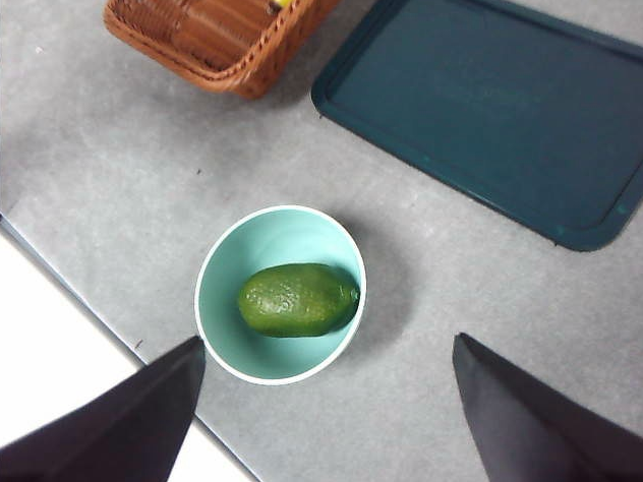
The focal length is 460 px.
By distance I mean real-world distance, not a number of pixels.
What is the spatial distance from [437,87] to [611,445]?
351 millimetres

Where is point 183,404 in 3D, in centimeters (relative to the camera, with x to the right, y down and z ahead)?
(-3.2, 3.8, 10.8)

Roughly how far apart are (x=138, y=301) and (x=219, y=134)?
0.546 feet

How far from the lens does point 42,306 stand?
1.378 feet

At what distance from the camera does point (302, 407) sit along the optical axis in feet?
1.084

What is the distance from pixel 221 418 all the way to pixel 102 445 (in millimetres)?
287

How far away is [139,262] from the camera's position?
0.408 meters

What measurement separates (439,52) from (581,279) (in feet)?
0.714

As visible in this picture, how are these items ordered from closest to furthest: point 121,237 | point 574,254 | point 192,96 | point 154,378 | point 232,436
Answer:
point 154,378, point 574,254, point 232,436, point 121,237, point 192,96

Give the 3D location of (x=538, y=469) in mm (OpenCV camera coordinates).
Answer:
(39, 41, 81)

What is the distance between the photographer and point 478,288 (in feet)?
1.055

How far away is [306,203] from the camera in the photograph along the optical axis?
38.2cm

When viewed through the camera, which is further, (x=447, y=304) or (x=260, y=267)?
(x=260, y=267)

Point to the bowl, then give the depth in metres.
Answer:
(224,273), 0.334 metres

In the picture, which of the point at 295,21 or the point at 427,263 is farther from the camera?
the point at 295,21

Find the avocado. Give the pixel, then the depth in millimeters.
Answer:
(298, 298), 301 millimeters

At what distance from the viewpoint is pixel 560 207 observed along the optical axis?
12.61 inches

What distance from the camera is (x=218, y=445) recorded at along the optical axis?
0.338m

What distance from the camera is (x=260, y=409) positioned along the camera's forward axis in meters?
0.338
